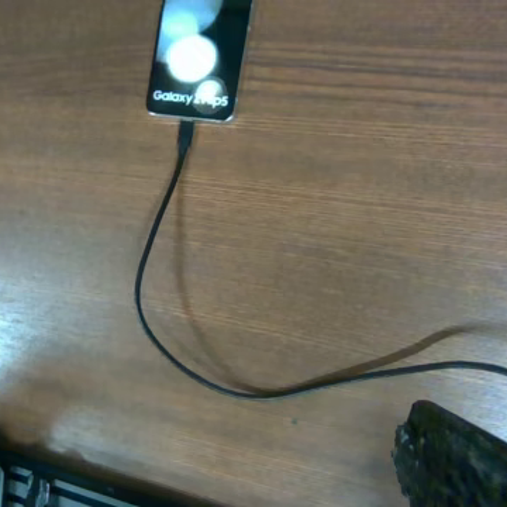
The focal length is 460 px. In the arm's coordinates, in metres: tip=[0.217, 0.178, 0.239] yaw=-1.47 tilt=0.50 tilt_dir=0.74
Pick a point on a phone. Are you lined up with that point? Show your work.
Phone: pixel (203, 26)
Where the gripper would land: (298, 291)
Error right in the image ≈ -0.070 m
Error up in the image ≈ 0.195 m
Image right, in the arm's axes = (cos(yaw), sin(yaw)) = (cos(-1.47), sin(-1.47)) = (0.101, -0.995)
Image up, in the arm's axes = (-sin(yaw), cos(yaw)) = (0.995, 0.101)
Move = error right · image right + error up · image up = -0.070 · (0.101, -0.995) + 0.195 · (0.995, 0.101) = (0.187, 0.089) m
Target = tip + move = (0.217, 0.178) + (0.187, 0.089) = (0.404, 0.267) m
Length of the move = √(0.187² + 0.089²) = 0.207 m
Lined up (within 0.02 m)? 0.207 ≥ 0.02, so no
